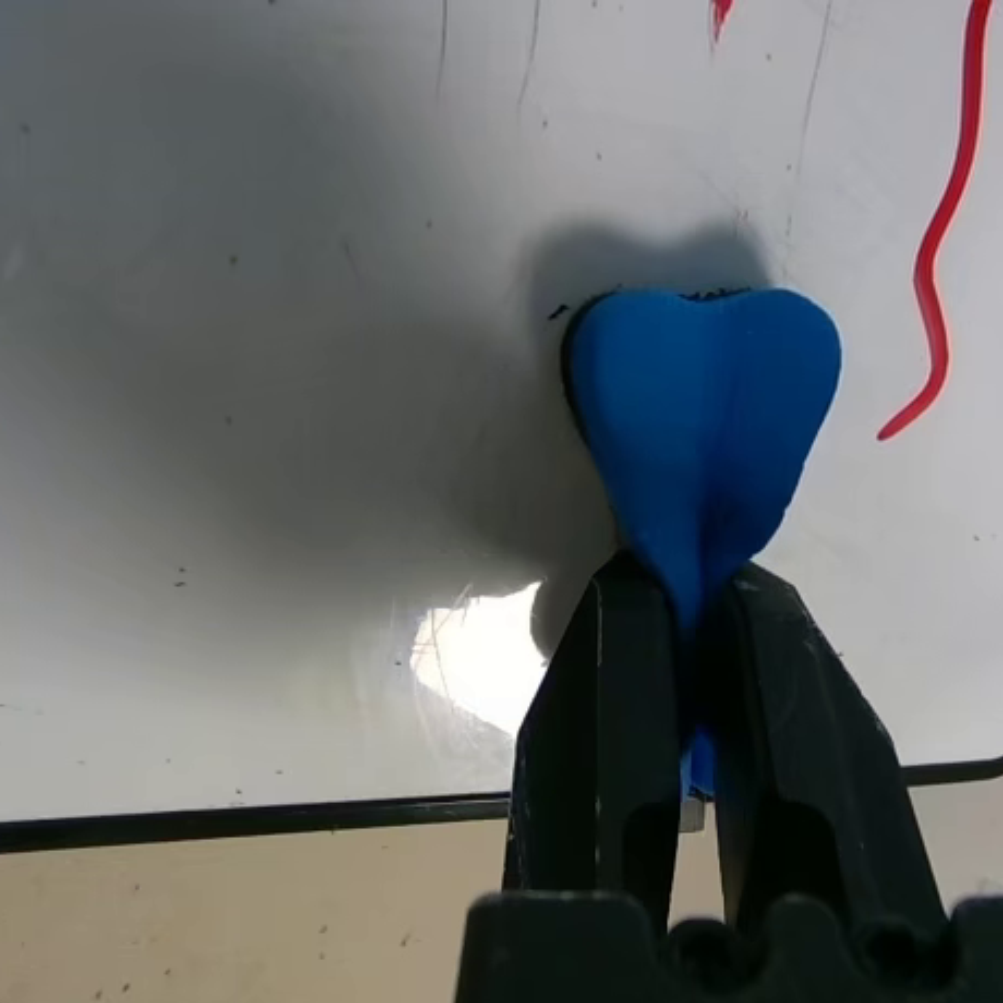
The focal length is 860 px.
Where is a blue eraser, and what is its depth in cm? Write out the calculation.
Position in the image: (703, 415)
Edge pixels: (701, 298), (706, 603)
Size in the image = √((706 - 701)² + (603 - 298)²) = 305 px
Real size ≈ 3.9 cm
Depth = focal length · real size / size in the image = 860 · 3.9 / 305 = 11.0 cm
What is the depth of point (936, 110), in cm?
11.9
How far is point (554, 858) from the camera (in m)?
0.07
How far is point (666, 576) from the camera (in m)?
0.11
